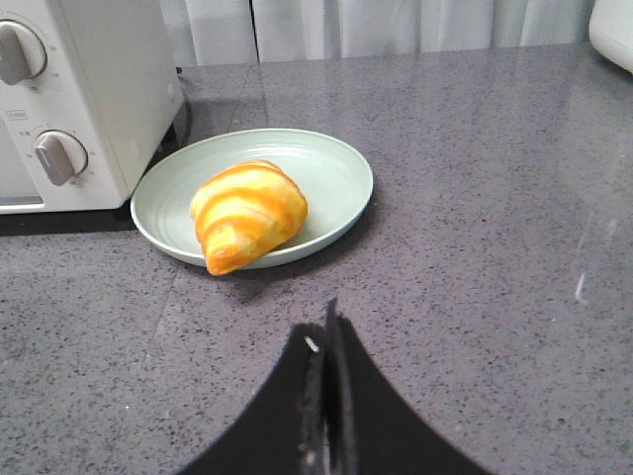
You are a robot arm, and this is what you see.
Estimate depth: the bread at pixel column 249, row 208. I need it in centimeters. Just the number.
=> 32
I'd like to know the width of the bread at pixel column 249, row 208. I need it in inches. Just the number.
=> 3
